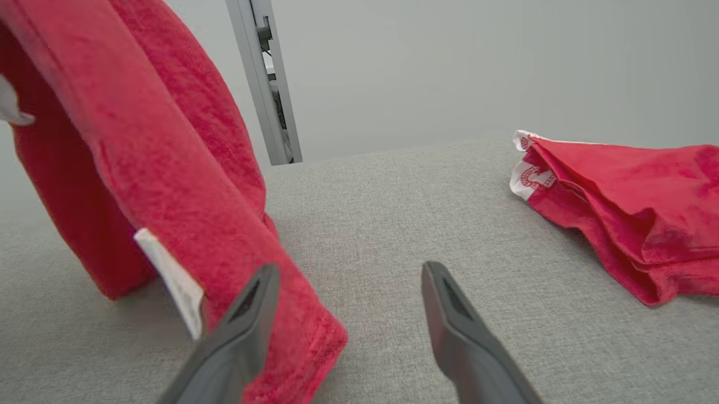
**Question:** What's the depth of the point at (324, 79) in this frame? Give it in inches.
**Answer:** 25.3 in.

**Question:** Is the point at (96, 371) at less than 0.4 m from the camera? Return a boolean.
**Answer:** true

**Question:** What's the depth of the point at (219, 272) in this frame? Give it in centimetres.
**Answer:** It's 12.5 cm away.

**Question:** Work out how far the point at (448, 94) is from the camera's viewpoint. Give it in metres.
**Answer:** Looks like 0.674 m.

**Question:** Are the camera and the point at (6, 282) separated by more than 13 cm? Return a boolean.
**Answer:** true

